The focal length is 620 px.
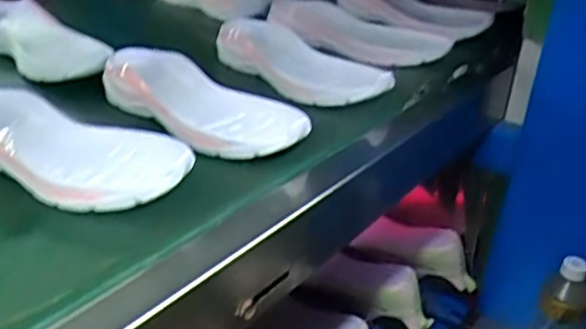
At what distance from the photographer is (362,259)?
0.947m

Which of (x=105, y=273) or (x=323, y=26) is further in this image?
(x=323, y=26)

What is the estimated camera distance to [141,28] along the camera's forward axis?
1.038m

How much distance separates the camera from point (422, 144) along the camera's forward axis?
768 millimetres

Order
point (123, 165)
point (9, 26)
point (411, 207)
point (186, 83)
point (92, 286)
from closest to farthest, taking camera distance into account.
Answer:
point (92, 286) < point (123, 165) < point (186, 83) < point (9, 26) < point (411, 207)

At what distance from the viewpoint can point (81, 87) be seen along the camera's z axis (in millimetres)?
683

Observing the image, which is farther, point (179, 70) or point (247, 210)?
point (179, 70)

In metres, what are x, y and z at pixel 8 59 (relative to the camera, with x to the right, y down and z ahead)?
(-0.354, -0.130, 0.771)

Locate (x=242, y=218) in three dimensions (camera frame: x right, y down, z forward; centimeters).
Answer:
(-4.1, 4.4, 51.0)

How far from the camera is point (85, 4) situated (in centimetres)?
119.6

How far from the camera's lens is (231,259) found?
43.3 cm

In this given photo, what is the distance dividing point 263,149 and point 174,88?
0.528 ft

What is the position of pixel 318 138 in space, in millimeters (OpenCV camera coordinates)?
(24, -24, 574)

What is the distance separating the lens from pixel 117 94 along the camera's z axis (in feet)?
2.094

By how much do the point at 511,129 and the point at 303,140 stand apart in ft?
1.046

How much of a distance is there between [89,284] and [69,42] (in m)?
0.388

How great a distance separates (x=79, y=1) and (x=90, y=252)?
887mm

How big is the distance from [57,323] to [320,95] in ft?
1.119

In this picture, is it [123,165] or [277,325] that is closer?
[123,165]

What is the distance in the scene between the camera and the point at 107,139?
21.27 inches

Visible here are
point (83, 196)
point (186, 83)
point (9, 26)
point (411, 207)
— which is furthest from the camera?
point (411, 207)

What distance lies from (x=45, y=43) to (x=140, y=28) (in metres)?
0.338

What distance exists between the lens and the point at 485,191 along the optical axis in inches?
34.56
